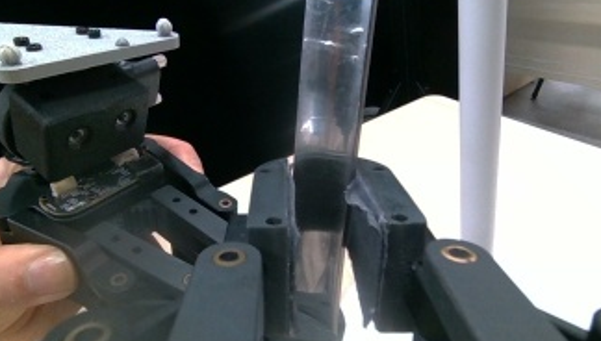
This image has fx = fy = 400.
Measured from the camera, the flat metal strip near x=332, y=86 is 9 cm away.
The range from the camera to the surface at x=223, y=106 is 99 cm.
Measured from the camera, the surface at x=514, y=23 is 151 cm away.
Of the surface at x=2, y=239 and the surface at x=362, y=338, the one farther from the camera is the surface at x=362, y=338.
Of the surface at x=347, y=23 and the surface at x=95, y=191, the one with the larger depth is the surface at x=95, y=191.
